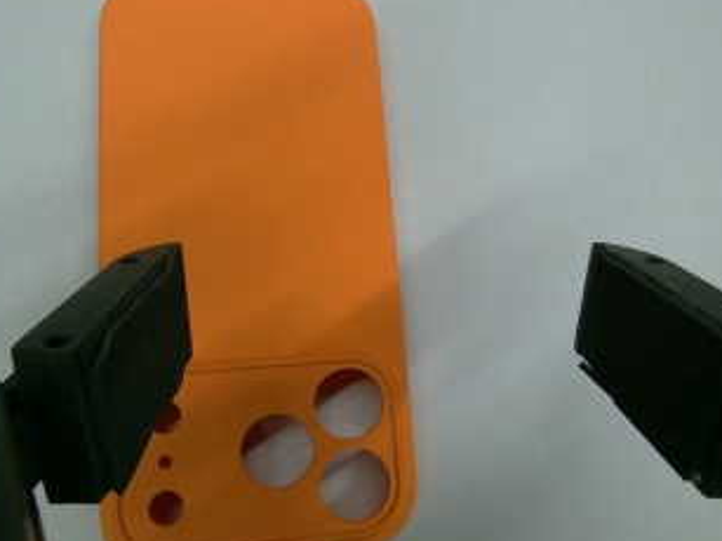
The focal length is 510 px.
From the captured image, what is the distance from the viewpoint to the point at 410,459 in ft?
0.424

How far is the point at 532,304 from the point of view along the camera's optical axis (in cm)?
15.4

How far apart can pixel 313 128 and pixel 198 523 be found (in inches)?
4.07

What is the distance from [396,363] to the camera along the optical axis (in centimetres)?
13.2

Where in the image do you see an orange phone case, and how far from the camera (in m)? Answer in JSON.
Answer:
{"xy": [243, 191], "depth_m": 0.133}

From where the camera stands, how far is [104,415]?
67 millimetres

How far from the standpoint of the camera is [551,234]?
0.519 feet

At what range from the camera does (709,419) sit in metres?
0.070

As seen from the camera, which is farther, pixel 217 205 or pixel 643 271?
pixel 217 205

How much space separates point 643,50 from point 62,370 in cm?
19.5

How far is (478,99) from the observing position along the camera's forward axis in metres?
0.162

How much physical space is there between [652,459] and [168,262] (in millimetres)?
148

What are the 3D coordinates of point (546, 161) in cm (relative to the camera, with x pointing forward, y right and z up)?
(16.2, 5.9, 3.5)

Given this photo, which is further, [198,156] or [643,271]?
[198,156]

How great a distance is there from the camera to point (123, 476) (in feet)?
0.235

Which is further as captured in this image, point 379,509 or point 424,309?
point 424,309

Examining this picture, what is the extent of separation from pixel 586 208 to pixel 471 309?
5.1 cm

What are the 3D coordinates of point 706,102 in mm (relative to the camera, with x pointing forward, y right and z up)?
(175, 118, 58)
